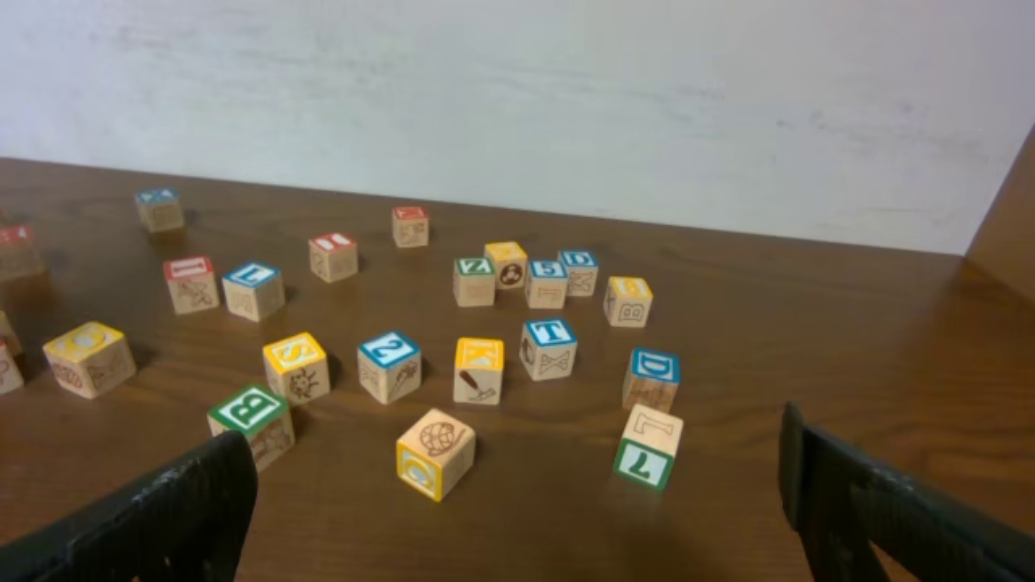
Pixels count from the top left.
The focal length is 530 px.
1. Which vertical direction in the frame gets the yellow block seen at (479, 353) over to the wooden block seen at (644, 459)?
down
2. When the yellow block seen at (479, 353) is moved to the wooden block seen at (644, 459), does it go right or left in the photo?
right
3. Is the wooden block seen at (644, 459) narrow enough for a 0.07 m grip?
Yes
